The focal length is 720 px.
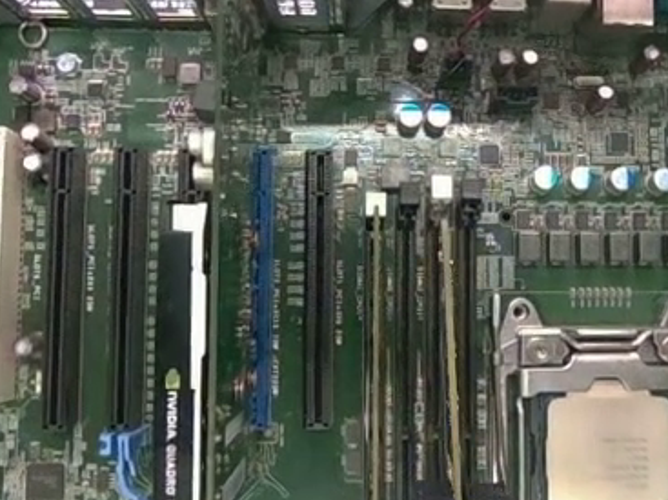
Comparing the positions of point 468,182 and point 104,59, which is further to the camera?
point 104,59

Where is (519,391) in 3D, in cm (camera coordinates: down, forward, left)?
(4.7, 23.2, -6.1)

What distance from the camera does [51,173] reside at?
9.38 inches

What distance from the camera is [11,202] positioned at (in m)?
0.239

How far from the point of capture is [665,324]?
9.25 inches

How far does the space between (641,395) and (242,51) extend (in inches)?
6.50

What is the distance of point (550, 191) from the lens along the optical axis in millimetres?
240

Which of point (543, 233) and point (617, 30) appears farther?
point (543, 233)

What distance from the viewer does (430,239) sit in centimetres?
23.8

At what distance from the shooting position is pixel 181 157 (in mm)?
236

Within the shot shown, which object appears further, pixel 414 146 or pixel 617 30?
pixel 414 146

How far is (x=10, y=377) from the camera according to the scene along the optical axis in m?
0.238

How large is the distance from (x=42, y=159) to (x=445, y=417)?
15.5 centimetres

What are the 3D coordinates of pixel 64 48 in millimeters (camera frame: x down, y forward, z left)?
(-68, 251, 89)

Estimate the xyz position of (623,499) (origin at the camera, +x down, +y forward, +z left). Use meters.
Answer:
(0.082, 0.226, -0.094)

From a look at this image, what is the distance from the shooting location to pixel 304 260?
0.241 metres

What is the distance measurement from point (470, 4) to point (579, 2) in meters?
0.035

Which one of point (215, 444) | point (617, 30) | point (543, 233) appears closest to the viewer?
point (215, 444)

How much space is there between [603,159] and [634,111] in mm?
21

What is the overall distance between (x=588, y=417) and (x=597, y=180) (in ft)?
0.263

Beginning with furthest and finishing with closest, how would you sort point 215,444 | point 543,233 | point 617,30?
point 543,233
point 617,30
point 215,444

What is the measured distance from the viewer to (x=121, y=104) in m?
0.248
